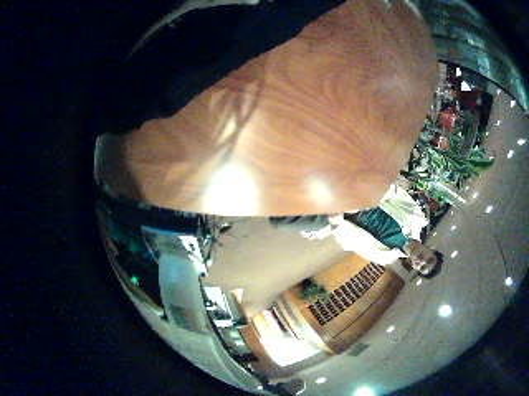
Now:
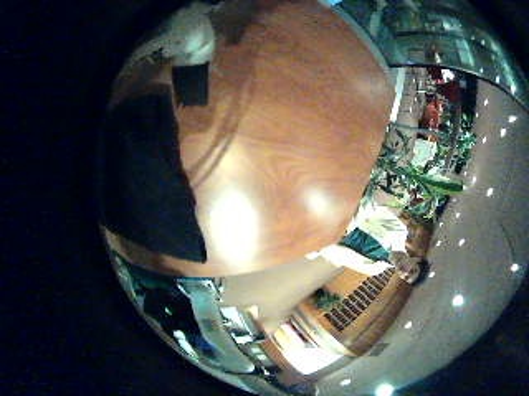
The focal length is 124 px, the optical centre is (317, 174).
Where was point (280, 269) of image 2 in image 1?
[274, 251]
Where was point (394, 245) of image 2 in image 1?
[413, 231]
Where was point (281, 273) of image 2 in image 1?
[275, 255]
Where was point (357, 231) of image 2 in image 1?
[378, 211]
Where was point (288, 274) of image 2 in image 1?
[281, 258]
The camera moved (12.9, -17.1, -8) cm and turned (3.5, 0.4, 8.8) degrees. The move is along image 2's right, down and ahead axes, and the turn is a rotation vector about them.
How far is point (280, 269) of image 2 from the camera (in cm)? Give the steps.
In image 1: (274, 251)
Lens distortion: too large to triangulate
Depth by eye ≈ 156.1 cm
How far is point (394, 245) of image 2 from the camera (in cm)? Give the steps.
In image 1: (413, 231)
Lens distortion: too large to triangulate
Depth by eye ≈ 65.2 cm
